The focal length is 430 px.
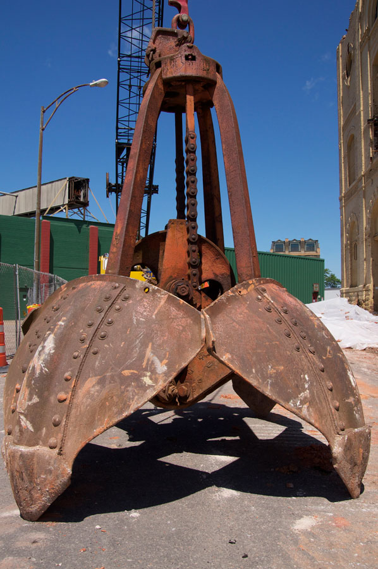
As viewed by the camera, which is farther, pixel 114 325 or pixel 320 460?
pixel 320 460

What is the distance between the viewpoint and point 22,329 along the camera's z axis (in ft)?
12.2

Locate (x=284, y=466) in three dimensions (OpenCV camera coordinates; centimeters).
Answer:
(77, 148, 346)

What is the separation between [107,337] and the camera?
2723mm

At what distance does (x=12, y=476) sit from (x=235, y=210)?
258 centimetres

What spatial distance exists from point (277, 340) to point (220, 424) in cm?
242

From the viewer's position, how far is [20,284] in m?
23.7

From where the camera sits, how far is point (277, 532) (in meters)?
2.41

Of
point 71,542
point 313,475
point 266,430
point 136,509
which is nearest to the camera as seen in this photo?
point 71,542

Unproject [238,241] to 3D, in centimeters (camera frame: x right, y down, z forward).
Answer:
(43, -37, 365)

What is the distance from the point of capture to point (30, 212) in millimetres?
35969

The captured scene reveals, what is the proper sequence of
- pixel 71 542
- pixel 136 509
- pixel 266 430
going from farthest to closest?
1. pixel 266 430
2. pixel 136 509
3. pixel 71 542

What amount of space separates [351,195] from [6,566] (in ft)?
71.4

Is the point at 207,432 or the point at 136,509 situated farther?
the point at 207,432

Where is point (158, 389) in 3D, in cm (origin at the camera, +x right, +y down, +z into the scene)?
(-17, 61, 247)

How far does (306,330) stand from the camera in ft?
9.97

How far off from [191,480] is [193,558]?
1053 mm

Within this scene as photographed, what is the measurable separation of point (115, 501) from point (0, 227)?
81.5ft

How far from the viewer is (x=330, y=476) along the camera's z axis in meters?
3.25

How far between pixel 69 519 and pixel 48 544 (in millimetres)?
295

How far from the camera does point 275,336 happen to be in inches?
113

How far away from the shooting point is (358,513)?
103 inches

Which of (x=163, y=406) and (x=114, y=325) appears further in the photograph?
(x=163, y=406)
